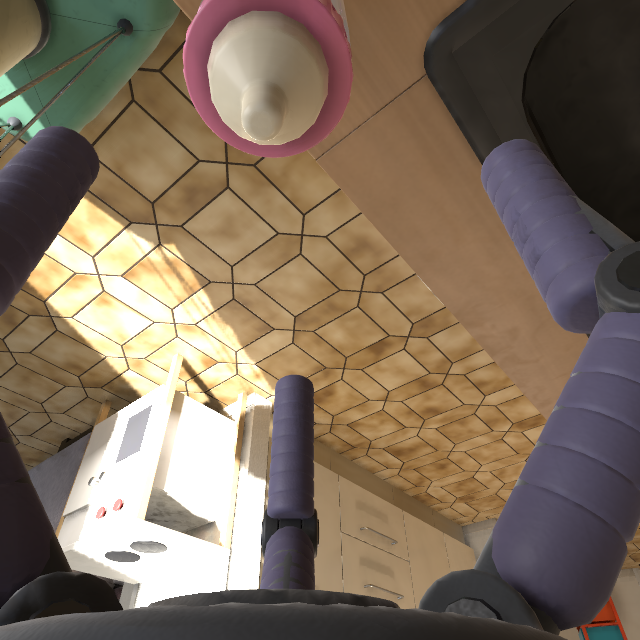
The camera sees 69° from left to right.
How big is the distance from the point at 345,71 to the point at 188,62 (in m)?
0.053

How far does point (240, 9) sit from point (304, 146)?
0.161ft

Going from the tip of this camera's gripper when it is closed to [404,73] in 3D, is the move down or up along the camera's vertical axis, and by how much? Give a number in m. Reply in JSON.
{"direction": "up", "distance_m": 0.136}

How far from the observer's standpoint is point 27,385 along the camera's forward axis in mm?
2042

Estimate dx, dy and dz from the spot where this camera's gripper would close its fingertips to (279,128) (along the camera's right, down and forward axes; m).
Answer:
(-0.005, -0.040, 0.012)

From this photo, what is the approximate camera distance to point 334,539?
2.097 m

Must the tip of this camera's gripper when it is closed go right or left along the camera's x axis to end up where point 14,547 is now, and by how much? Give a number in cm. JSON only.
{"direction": "left", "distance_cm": 2.7}

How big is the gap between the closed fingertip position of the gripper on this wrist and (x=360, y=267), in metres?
1.465

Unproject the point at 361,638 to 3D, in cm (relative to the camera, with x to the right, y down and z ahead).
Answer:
(0.3, 2.3, 3.4)

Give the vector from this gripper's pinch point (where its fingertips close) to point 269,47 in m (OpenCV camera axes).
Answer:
(-0.008, -0.066, 0.014)

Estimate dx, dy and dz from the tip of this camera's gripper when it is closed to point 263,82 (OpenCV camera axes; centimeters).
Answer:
(-1.0, -5.5, 1.4)

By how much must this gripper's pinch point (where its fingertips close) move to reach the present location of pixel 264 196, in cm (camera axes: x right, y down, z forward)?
(-15.6, -34.5, 124.7)

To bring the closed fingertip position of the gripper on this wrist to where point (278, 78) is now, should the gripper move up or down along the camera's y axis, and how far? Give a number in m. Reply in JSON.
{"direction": "up", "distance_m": 0.057}

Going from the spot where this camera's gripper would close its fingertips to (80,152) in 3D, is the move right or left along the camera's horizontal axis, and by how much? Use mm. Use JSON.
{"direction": "left", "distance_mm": 43}

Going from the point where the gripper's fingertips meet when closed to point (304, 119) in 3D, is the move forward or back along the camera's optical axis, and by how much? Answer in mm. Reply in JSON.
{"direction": "forward", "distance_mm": 30}

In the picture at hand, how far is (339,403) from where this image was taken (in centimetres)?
217.5

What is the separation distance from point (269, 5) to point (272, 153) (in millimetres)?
49

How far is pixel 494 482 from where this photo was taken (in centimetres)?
281.6

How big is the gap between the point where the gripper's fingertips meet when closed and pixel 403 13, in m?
0.217

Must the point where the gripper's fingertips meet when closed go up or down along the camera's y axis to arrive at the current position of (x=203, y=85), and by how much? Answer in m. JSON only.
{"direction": "up", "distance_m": 0.064}
